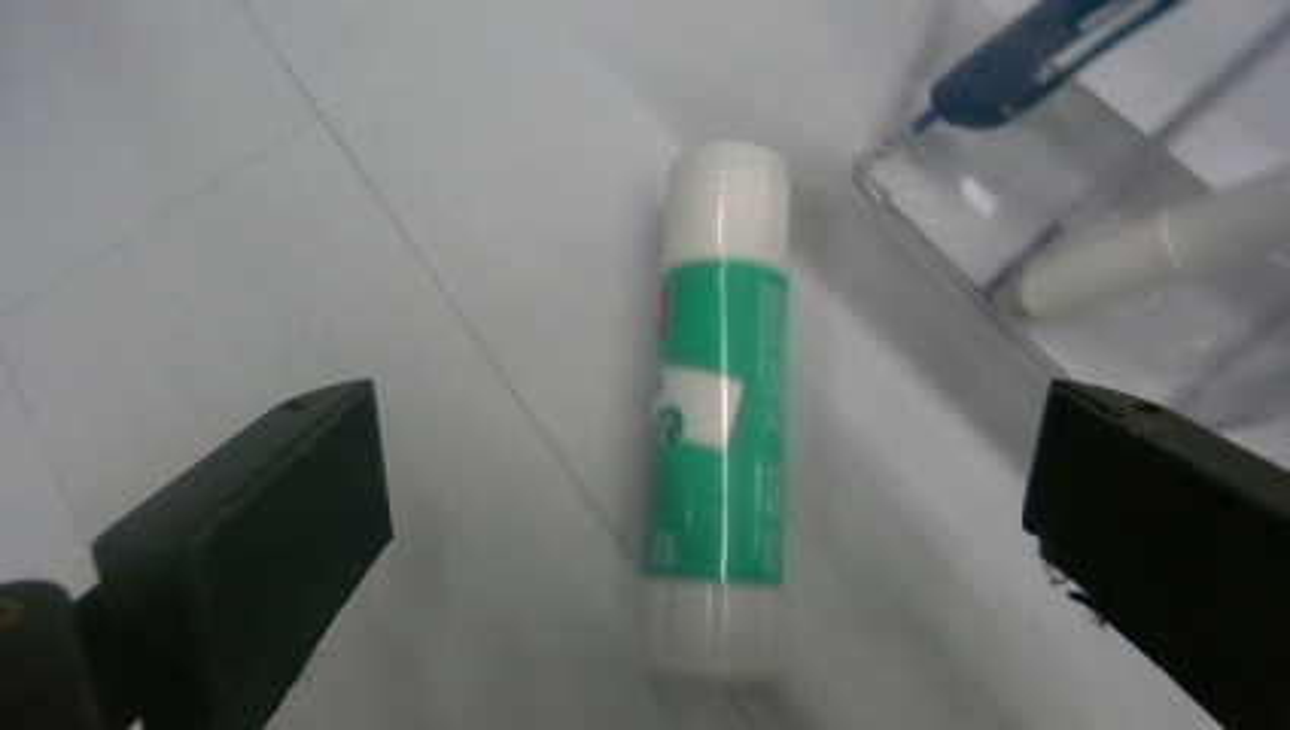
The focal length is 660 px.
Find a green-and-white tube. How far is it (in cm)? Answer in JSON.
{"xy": [713, 533], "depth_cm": 10.8}
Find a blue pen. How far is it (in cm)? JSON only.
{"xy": [1060, 38], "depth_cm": 11.4}
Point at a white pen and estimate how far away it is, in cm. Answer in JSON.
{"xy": [1224, 226], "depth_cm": 8.8}
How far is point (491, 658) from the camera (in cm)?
12.8
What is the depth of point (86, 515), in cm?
14.1
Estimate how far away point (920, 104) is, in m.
0.158
